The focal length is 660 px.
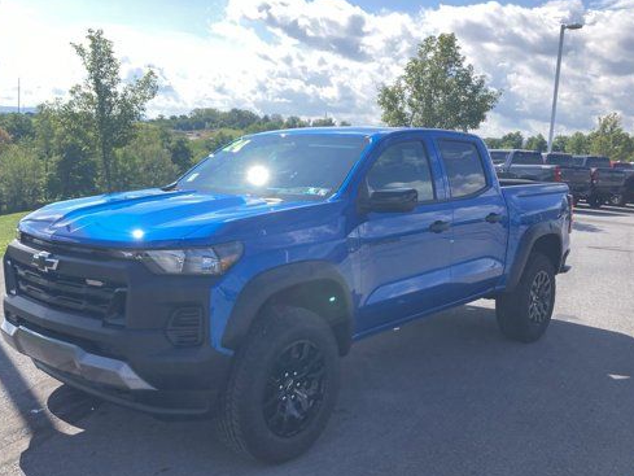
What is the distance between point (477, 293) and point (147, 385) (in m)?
3.20

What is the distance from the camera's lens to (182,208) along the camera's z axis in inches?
151

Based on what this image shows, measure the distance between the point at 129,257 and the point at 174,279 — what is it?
264mm

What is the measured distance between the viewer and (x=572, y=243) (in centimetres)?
1376

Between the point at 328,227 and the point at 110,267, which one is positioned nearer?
the point at 110,267

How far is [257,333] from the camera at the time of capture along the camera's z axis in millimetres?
3445

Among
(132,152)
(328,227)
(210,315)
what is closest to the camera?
(210,315)

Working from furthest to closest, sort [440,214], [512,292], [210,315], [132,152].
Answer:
1. [132,152]
2. [512,292]
3. [440,214]
4. [210,315]

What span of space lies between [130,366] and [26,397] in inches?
68.7

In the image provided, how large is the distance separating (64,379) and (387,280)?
6.74 feet

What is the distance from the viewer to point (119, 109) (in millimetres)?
29655

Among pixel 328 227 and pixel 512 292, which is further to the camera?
pixel 512 292

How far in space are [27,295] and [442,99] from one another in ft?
68.8

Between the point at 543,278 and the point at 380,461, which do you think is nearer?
the point at 380,461

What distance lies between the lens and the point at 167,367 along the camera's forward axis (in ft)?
10.3

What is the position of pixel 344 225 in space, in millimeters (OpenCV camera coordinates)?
(162, -78, 3984)

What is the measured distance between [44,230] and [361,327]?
1.99 meters

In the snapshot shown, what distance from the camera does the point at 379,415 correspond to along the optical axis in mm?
4378

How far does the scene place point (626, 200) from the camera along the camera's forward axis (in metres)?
26.4

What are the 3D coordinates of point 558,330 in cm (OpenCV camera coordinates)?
(245, 94, 682)

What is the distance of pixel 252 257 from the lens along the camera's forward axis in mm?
3395

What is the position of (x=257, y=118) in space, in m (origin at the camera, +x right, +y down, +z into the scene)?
(-5.33, -10.64, 59.16)

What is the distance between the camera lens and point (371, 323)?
171 inches
